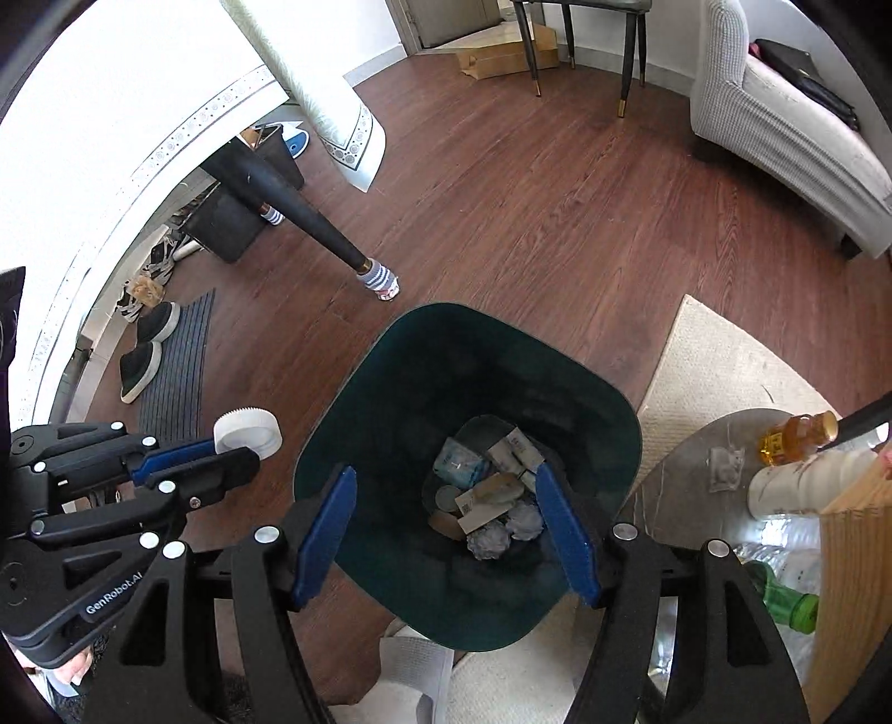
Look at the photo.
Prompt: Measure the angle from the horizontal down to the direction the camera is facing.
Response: roughly 64°

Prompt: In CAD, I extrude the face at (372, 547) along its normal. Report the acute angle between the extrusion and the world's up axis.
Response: roughly 88°

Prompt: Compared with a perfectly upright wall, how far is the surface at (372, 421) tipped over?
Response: roughly 1°

